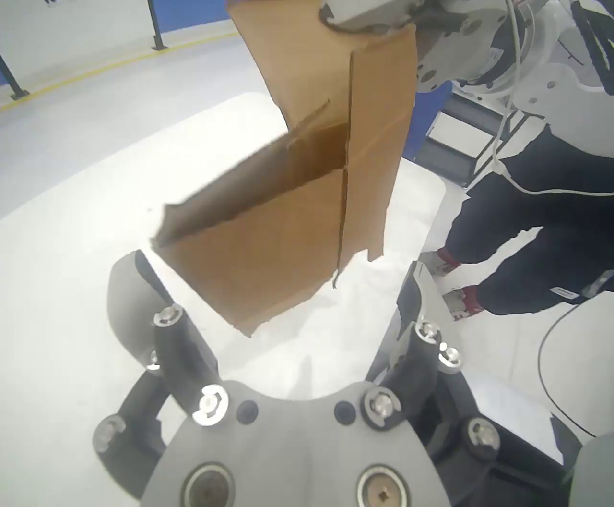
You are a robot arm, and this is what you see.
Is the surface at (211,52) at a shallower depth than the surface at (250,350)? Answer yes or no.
no
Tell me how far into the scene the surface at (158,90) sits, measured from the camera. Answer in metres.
Its depth is about 1.92m.
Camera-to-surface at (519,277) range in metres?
0.64m, roughly.
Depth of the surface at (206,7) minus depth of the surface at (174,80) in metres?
Approximately 0.40m.
